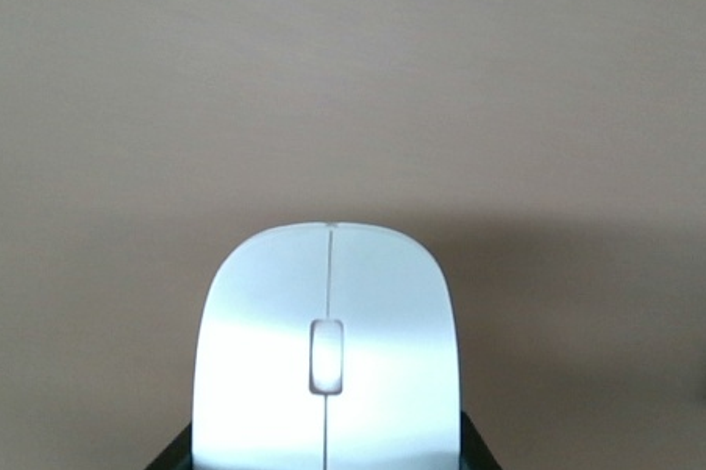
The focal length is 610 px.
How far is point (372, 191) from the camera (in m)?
0.24
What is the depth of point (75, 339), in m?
0.26
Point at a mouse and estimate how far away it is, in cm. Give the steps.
Location: (325, 403)
Endpoints: (194, 398), (459, 398)
Size in pixels = 459 - 194 = 265 px
Physical size ≈ 5.9 cm
Depth = focal length · physical size / size in pixels = 610 · 5.9 / 265 = 13.6 cm
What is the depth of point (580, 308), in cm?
24.2
